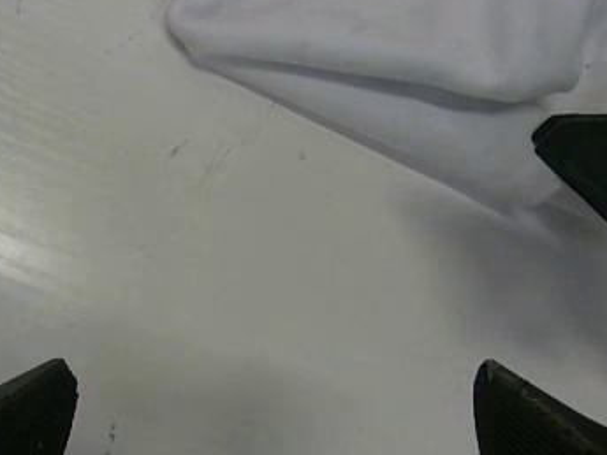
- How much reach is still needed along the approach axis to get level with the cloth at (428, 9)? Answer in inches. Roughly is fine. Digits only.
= 6
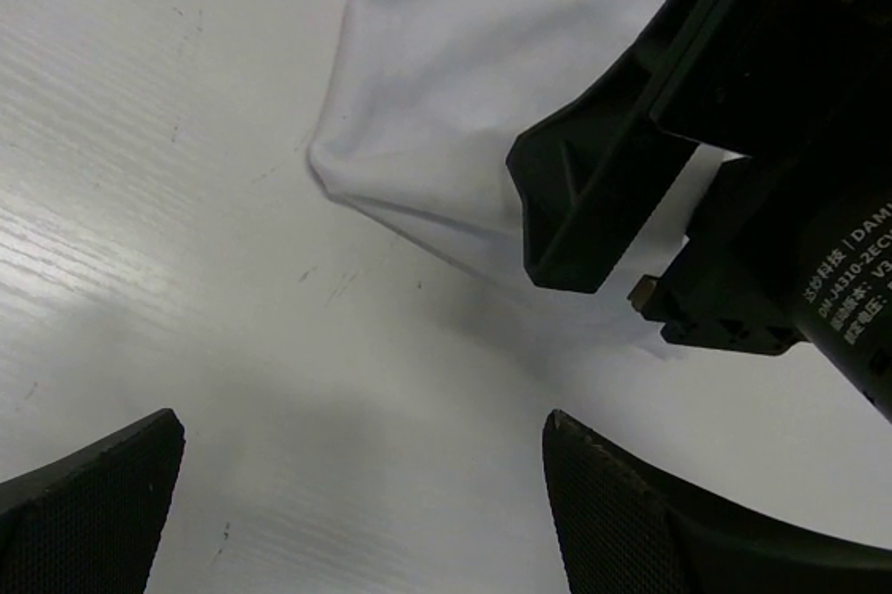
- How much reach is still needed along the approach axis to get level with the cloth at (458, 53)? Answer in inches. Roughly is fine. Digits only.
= 7
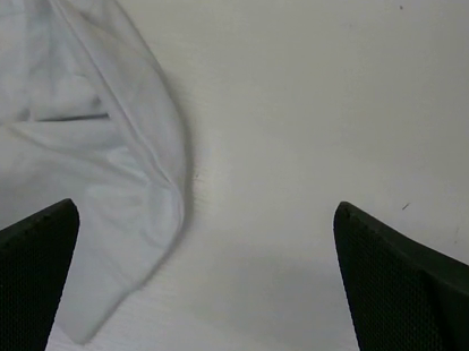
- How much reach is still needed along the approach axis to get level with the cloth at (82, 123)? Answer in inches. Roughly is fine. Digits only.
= 8
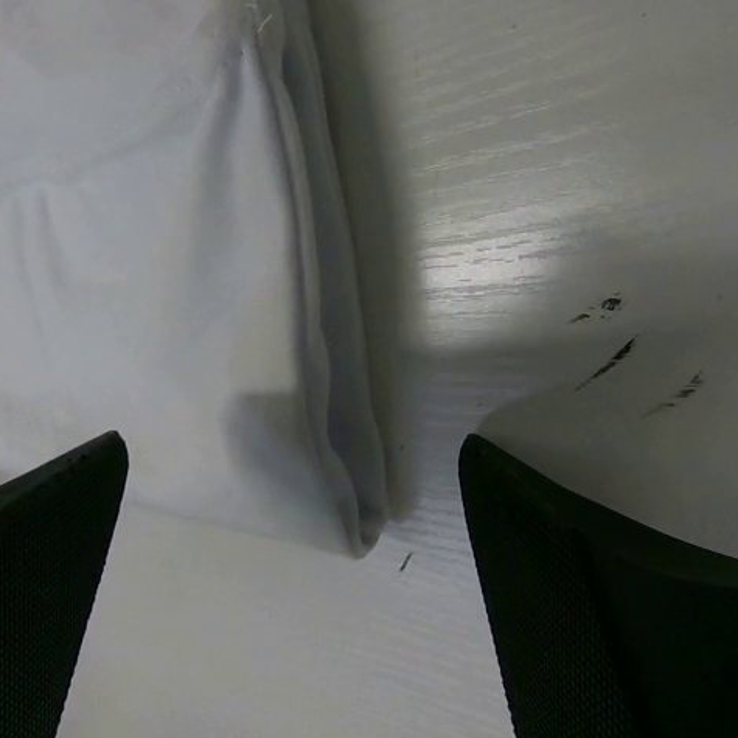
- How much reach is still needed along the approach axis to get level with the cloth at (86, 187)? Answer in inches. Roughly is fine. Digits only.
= 4
